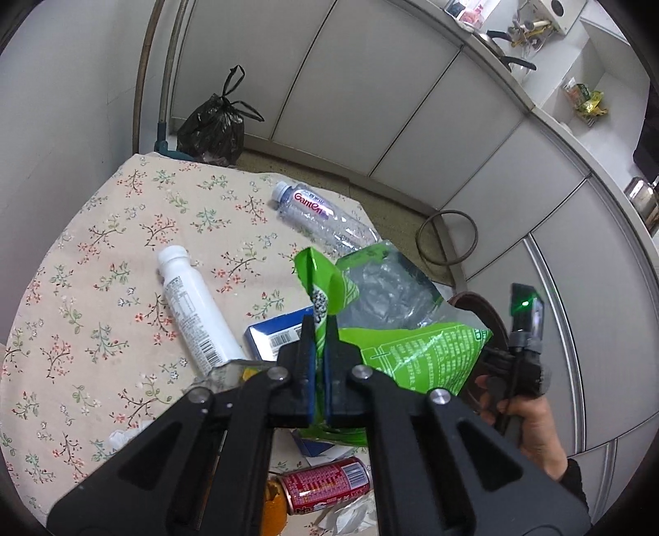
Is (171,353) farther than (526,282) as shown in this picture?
No

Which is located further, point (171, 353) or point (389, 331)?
point (171, 353)

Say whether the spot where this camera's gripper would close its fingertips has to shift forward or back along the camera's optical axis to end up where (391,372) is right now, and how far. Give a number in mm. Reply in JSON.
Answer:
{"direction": "back", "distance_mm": 23}

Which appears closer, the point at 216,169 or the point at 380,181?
the point at 216,169

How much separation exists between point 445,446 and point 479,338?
10.1 cm

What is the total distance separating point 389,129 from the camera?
0.766 metres

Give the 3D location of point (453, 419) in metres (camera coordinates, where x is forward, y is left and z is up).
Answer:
(0.054, -0.039, -0.046)

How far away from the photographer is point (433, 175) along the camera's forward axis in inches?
36.11

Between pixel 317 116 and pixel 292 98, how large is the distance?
10.4cm

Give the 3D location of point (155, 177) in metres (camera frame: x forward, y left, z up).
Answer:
(0.314, 0.248, 0.124)

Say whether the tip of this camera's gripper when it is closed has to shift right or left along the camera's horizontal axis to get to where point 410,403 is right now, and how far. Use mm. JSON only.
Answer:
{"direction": "right", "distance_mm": 30}

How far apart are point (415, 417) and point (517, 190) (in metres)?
0.963

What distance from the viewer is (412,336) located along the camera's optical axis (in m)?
0.123

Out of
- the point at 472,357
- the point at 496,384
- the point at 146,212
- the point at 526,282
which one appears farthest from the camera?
the point at 526,282

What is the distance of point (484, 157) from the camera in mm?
811

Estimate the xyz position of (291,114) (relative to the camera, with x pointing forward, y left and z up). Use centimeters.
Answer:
(72.7, 8.7, 47.4)

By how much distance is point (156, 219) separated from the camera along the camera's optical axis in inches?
11.18

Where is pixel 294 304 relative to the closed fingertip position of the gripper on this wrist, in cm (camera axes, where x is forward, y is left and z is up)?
(18.7, 3.1, -2.2)

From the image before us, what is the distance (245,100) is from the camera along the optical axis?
2.215 ft

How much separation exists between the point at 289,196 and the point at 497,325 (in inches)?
20.77

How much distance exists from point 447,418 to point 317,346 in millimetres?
59

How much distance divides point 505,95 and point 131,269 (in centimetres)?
112.7

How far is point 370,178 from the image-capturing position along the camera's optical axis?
0.953 meters

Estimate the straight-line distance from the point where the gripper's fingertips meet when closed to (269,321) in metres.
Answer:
0.147

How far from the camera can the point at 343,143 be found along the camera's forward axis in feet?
2.702

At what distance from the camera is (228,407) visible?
0.219 ft

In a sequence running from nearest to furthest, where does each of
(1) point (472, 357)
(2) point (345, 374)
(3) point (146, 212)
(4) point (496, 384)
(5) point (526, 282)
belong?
(2) point (345, 374)
(1) point (472, 357)
(4) point (496, 384)
(3) point (146, 212)
(5) point (526, 282)
